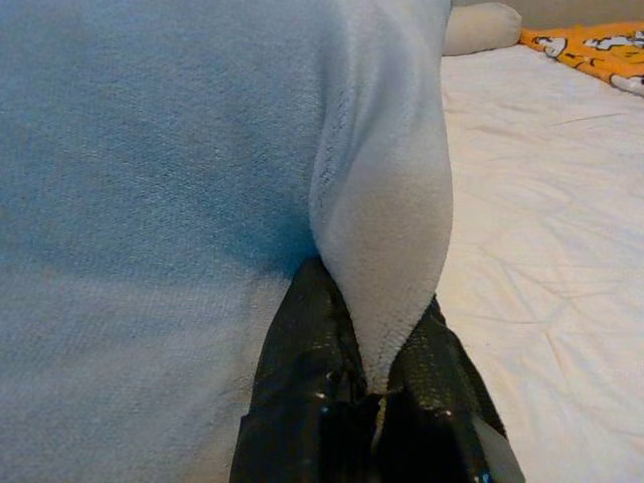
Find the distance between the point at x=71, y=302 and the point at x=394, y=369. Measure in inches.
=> around 2.6 inches
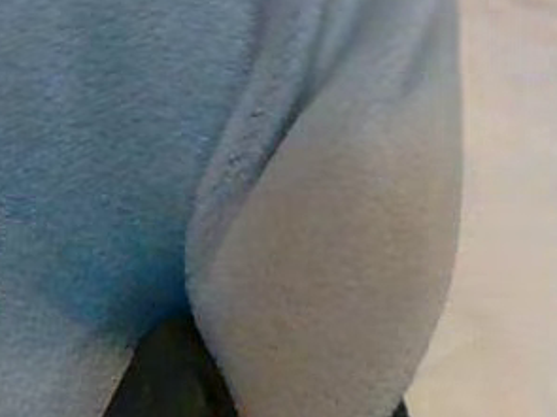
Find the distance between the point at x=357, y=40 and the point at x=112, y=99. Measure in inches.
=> around 1.2 inches
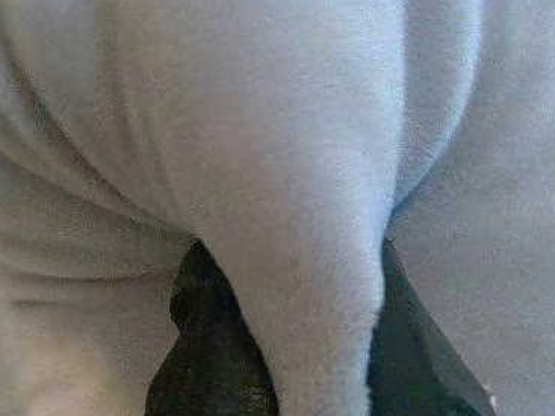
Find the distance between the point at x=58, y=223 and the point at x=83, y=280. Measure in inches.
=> around 0.6 inches
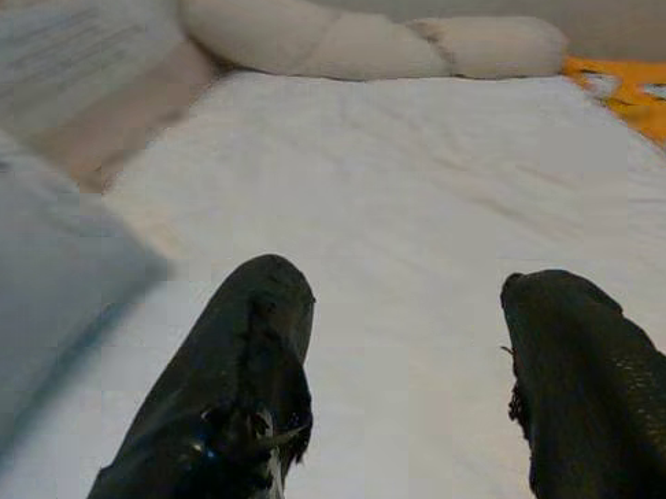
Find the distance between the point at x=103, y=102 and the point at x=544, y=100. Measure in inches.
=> around 27.4 inches
